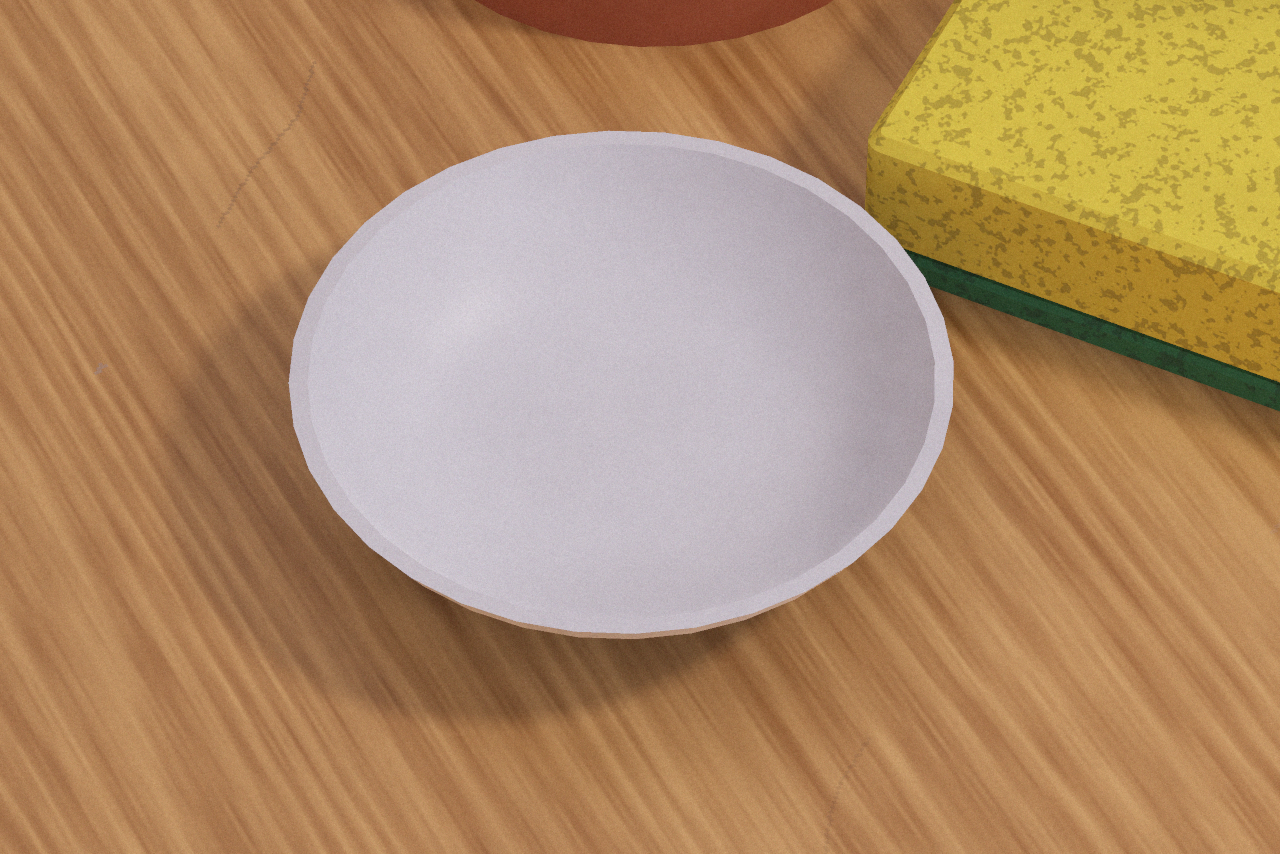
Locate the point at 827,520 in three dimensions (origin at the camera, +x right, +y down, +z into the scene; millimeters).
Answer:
(30, 15, 835)

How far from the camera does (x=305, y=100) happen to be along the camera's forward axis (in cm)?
90.8

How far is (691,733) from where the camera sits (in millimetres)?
818

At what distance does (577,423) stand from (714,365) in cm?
2.6

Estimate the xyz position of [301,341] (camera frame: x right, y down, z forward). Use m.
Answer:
(-0.055, -0.014, 0.840)

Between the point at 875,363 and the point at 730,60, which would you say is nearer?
the point at 875,363

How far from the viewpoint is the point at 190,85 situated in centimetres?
91.0

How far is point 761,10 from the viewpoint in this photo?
91.4 cm

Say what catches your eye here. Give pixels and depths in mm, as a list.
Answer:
- bowl (621,383): 860 mm

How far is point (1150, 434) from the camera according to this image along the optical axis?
0.86 m

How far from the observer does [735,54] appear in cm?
91.5

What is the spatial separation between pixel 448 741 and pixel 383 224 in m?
0.09

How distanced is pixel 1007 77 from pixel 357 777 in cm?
16.4

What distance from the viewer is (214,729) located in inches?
32.24

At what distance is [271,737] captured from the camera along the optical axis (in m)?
0.82

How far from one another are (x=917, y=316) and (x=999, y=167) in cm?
3.0

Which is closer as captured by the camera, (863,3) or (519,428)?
(519,428)
